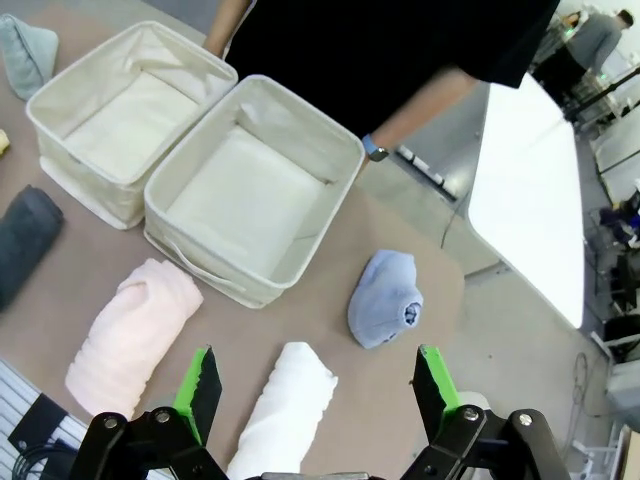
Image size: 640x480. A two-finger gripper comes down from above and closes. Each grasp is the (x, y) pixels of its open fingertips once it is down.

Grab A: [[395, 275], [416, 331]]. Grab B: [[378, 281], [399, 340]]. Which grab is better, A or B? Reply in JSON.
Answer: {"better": "A", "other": "off_balance"}

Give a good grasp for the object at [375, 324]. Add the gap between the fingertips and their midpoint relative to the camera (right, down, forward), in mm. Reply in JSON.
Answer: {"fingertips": [[395, 339], [417, 283]], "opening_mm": 87, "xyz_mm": [113, 82, 463]}

